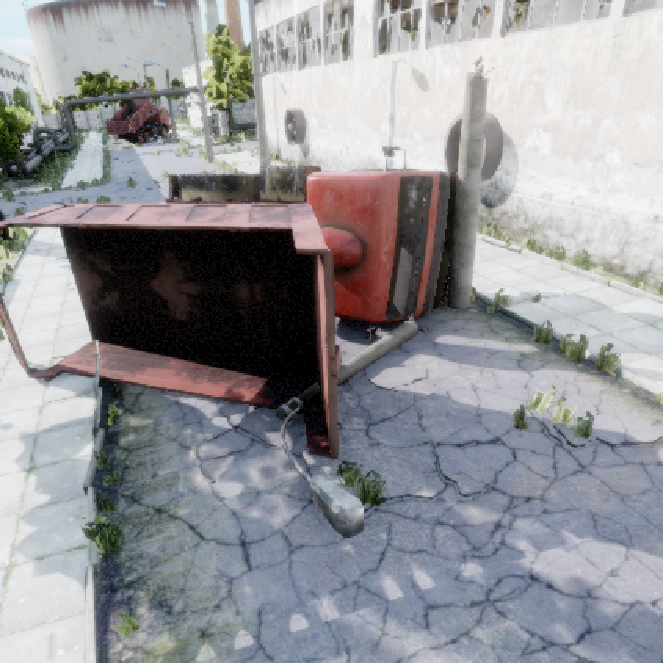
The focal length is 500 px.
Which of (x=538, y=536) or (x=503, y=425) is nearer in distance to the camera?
(x=538, y=536)

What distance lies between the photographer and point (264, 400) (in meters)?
8.64

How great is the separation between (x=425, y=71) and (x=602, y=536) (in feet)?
59.4

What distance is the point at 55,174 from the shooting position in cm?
3897

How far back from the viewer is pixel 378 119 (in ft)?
77.8

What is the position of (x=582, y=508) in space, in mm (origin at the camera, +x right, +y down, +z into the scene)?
(3081, 2244, 6481)

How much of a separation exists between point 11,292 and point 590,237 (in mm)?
16714

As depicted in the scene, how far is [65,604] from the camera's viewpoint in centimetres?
504

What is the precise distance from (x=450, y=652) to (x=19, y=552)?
525cm

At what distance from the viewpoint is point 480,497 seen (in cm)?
665

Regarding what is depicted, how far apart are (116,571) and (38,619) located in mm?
950

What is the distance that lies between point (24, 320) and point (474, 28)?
43338 millimetres

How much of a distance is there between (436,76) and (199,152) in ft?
99.0

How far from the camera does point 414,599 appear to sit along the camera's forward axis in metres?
5.23

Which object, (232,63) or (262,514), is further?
(232,63)

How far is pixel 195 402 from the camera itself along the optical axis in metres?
8.88

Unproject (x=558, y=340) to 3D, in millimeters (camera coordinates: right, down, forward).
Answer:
(4391, 270, 10606)

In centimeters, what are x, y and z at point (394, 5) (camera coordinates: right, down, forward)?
(420, -2360, 4108)

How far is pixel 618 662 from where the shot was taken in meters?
4.69

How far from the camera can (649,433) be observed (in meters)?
7.71

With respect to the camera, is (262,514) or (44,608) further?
(262,514)

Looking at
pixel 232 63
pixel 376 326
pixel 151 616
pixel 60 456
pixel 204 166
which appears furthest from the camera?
pixel 232 63

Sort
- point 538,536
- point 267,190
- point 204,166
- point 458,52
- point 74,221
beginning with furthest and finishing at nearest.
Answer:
point 204,166, point 458,52, point 267,190, point 74,221, point 538,536
